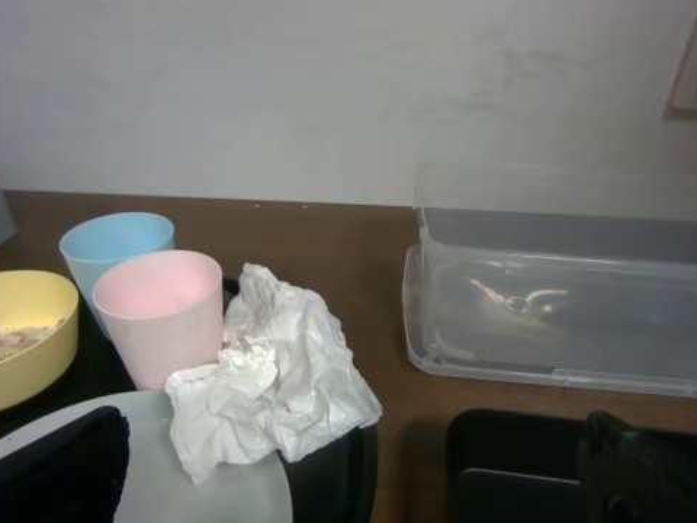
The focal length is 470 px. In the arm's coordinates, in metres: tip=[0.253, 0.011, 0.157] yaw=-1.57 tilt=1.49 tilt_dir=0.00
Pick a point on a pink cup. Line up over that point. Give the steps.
Pink cup: pixel (159, 291)
Going straight down, the gripper lands: below the picture
Gap right in the picture ≈ -0.131 m
Gap up in the picture ≈ 0.207 m
Picture right, in the arm's axes = (cos(yaw), sin(yaw)) = (cos(-1.57), sin(-1.57)) = (0.001, -1.000)
Picture up, in the arm's axes = (-sin(yaw), cos(yaw)) = (1.000, 0.001)
Move = gap right × picture right + gap up × picture up = -0.131 × (0.001, -1.000) + 0.207 × (1.000, 0.001) = (0.207, 0.131) m
Goal = tip + move = (0.253, 0.011) + (0.207, 0.131) = (0.460, 0.142) m
Distance to move = √(0.207² + 0.131²) = 0.245 m
Already lined up (within 0.02 m)? 0.245 ≥ 0.02, so no
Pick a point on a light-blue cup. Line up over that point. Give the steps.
Light-blue cup: pixel (116, 237)
Going straight down, the gripper lands: below the picture
Gap right in the picture ≈ -0.184 m
Gap up in the picture ≈ 0.266 m
Picture right, in the arm's axes = (cos(yaw), sin(yaw)) = (cos(-1.57), sin(-1.57)) = (0.001, -1.000)
Picture up, in the arm's axes = (-sin(yaw), cos(yaw)) = (1.000, 0.001)
Move = gap right × picture right + gap up × picture up = -0.184 × (0.001, -1.000) + 0.266 × (1.000, 0.001) = (0.266, 0.184) m
Goal = tip + move = (0.253, 0.011) + (0.266, 0.184) = (0.519, 0.195) m
Distance to move = √(0.266² + 0.184²) = 0.323 m
Already lined up (within 0.02 m)? 0.323 ≥ 0.02, so no
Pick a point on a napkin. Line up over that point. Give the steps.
Napkin: pixel (282, 398)
Going straight down, the gripper lands: below the picture
Gap right in the picture ≈ -0.036 m
Gap up in the picture ≈ 0.125 m
Picture right, in the arm's axes = (cos(yaw), sin(yaw)) = (cos(-1.57), sin(-1.57)) = (0.001, -1.000)
Picture up, in the arm's axes = (-sin(yaw), cos(yaw)) = (1.000, 0.001)
Move = gap right × picture right + gap up × picture up = -0.036 × (0.001, -1.000) + 0.125 × (1.000, 0.001) = (0.125, 0.036) m
Goal = tip + move = (0.253, 0.011) + (0.125, 0.036) = (0.378, 0.047) m
Distance to move = √(0.125² + 0.036²) = 0.130 m
Already lined up (within 0.02 m)? 0.130 ≥ 0.02, so no
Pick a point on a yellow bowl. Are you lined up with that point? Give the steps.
Yellow bowl: pixel (16, 298)
Going straight down, the gripper lands: below the picture
Gap right in the picture ≈ -0.258 m
Gap up in the picture ≈ 0.235 m
Picture right, in the arm's axes = (cos(yaw), sin(yaw)) = (cos(-1.57), sin(-1.57)) = (0.001, -1.000)
Picture up, in the arm's axes = (-sin(yaw), cos(yaw)) = (1.000, 0.001)
Move = gap right × picture right + gap up × picture up = -0.258 × (0.001, -1.000) + 0.235 × (1.000, 0.001) = (0.235, 0.258) m
Goal = tip + move = (0.253, 0.011) + (0.235, 0.258) = (0.488, 0.269) m
Distance to move = √(0.235² + 0.258²) = 0.349 m
Lined up (within 0.02 m)? 0.349 ≥ 0.02, so no
